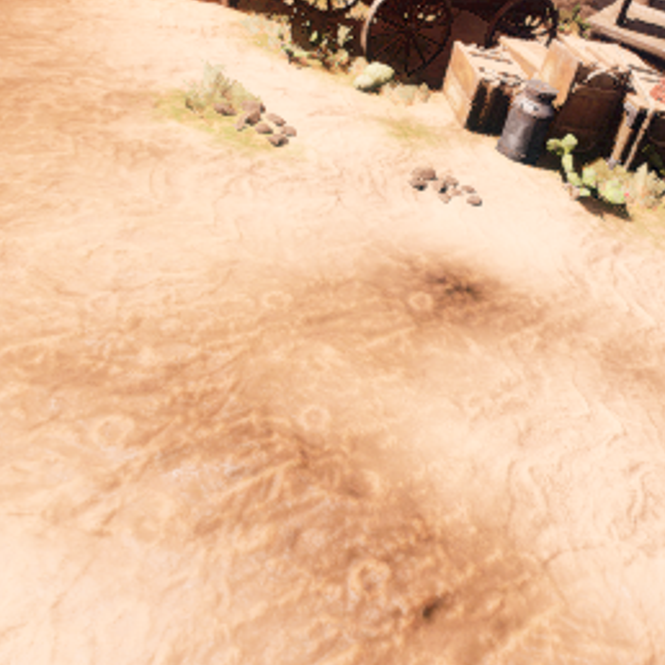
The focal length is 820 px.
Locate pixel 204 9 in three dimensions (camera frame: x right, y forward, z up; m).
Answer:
(-1.43, 9.28, 3.70)

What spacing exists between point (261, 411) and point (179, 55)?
4802mm

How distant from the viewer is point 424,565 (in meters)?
3.99

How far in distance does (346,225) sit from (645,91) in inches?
154

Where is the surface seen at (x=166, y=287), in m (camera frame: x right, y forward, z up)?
(-0.95, 5.20, 0.31)

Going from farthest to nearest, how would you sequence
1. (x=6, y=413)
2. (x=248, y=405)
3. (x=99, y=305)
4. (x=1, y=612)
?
(x=99, y=305) → (x=248, y=405) → (x=6, y=413) → (x=1, y=612)

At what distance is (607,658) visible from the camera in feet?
12.4

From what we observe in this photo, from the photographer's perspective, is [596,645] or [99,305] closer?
[596,645]

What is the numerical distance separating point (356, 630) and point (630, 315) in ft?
11.3

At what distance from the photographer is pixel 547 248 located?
6583 mm

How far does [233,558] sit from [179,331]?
4.93 ft

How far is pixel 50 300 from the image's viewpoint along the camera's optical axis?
16.0 feet

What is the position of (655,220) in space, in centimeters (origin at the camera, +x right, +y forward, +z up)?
(314, 754, 107)

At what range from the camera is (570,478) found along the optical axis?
4.58m

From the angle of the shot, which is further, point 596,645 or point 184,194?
point 184,194

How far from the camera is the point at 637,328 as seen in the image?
5.91 m

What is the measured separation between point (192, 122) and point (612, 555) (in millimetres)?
4729

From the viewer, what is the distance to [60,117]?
6.54 metres

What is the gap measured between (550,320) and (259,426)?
2.36 metres

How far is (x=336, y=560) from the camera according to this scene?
3946 millimetres

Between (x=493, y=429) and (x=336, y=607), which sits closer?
(x=336, y=607)

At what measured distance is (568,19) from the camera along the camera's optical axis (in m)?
12.6

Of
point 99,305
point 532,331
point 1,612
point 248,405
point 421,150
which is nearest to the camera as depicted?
point 1,612
